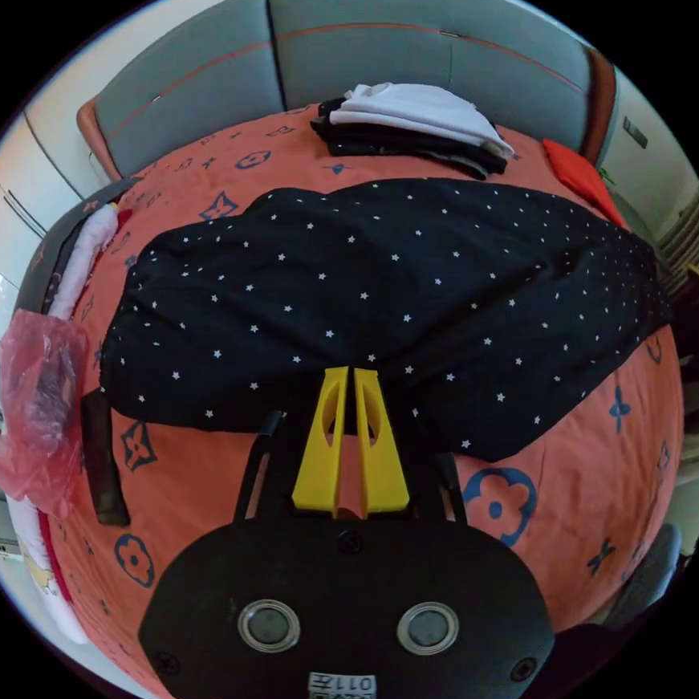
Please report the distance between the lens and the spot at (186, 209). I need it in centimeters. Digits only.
26.2
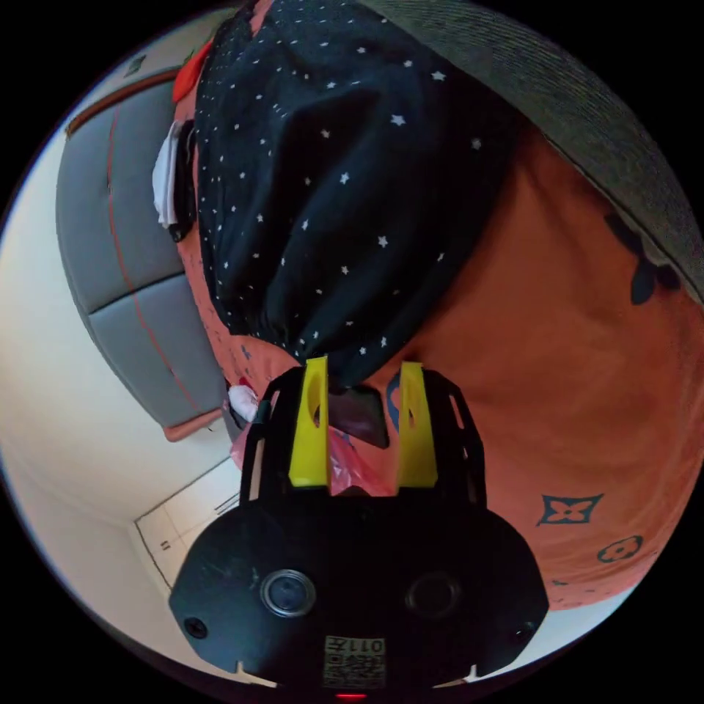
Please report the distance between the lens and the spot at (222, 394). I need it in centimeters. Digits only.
114.6
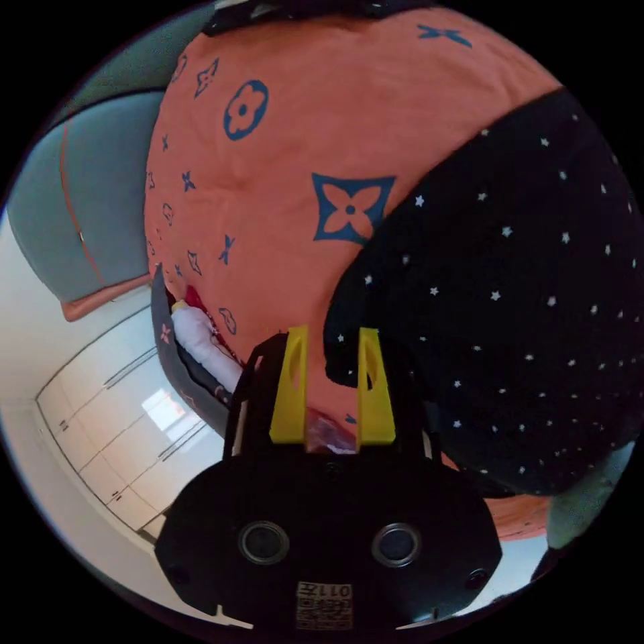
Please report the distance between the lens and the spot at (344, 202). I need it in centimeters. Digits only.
10.9
